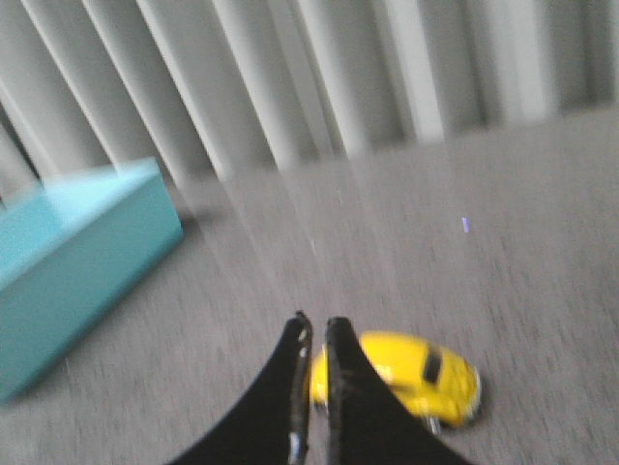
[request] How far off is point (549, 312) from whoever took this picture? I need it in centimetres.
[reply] 32.6 centimetres.
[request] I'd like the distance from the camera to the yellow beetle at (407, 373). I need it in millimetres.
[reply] That's 274 millimetres.
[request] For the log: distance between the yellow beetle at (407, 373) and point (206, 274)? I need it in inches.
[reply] Approximately 11.9 inches.
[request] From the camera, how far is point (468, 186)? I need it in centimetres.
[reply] I'd say 50.9 centimetres.
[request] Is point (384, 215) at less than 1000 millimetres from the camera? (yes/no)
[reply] Yes.
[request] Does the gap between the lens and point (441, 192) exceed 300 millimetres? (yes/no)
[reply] Yes.
